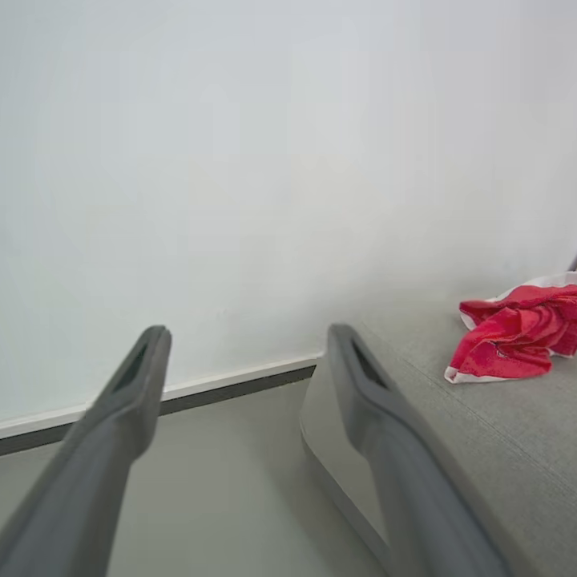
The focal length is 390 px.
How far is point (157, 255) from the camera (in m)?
0.574
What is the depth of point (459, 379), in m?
0.436
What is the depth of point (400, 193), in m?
0.767
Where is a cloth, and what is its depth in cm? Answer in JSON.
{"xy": [558, 315], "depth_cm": 42.9}
